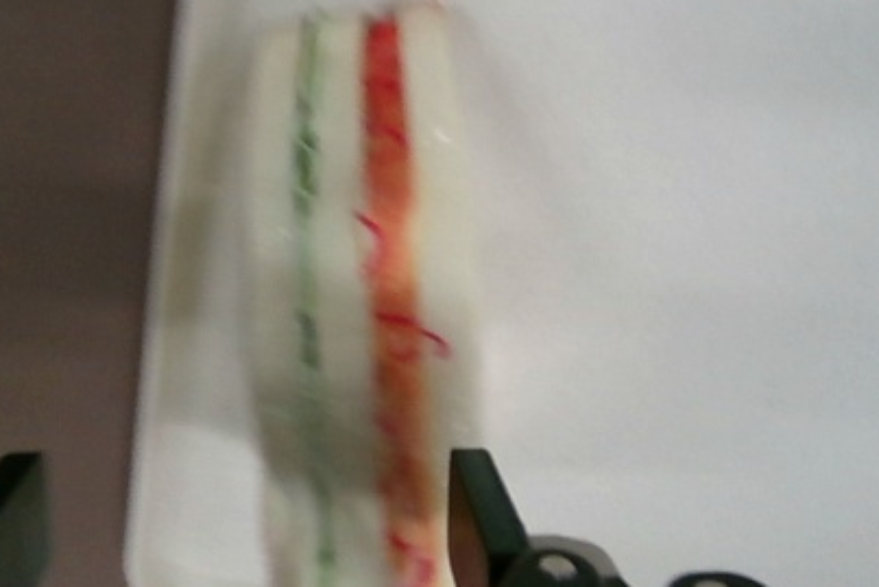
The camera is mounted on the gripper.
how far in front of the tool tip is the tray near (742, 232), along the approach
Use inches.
3in

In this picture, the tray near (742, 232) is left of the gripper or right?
Right

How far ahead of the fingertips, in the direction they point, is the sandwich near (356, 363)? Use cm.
2cm

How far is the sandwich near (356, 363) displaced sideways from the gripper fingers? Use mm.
Right by 12mm

